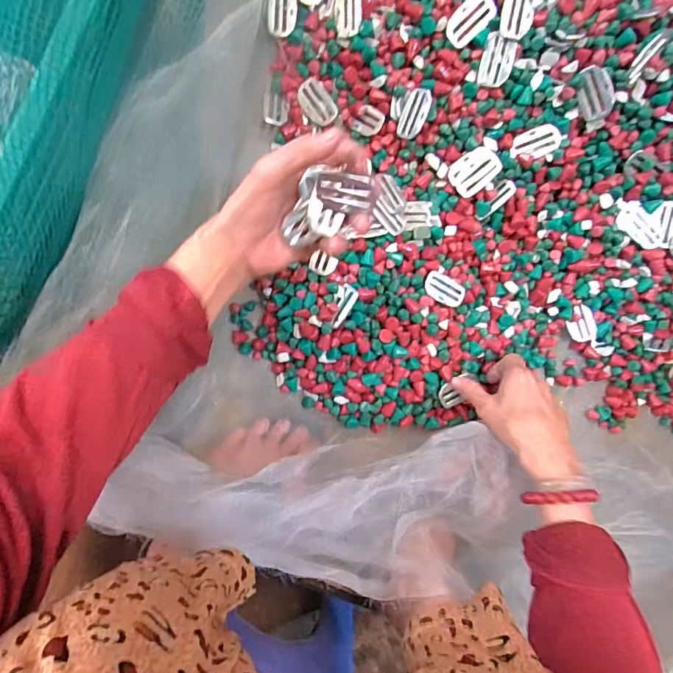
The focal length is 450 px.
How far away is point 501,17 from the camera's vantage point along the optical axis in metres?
0.407

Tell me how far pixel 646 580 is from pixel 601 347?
0.305 metres

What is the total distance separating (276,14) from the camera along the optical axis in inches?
17.38

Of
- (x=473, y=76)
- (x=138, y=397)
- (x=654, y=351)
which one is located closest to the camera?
(x=138, y=397)

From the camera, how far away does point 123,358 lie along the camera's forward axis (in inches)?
10.81

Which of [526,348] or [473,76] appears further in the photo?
[526,348]

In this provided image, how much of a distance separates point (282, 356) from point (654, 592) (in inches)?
21.39

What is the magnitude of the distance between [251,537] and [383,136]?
0.397 metres

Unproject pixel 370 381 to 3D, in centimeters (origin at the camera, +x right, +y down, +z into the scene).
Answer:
(3.6, 4.8, 47.2)

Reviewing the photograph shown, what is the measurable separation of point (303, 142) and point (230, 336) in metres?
0.243

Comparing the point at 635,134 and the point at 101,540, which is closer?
the point at 635,134

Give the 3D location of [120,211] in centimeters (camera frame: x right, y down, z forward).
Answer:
(-17.0, -9.8, 35.1)

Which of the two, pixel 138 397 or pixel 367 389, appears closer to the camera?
pixel 138 397

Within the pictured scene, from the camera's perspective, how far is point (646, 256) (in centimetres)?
47.1

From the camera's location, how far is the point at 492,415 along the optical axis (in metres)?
0.414

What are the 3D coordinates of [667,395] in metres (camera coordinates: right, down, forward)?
(0.393, 0.070, 0.531)

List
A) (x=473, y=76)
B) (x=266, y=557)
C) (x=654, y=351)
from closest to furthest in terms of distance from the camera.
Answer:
(x=266, y=557) → (x=473, y=76) → (x=654, y=351)

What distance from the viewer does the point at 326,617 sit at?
0.563m

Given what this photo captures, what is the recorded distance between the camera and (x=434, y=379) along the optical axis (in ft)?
1.594

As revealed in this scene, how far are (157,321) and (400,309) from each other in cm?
25.5

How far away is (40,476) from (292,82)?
411 mm

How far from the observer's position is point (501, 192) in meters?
0.463

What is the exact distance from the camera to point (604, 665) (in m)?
0.294
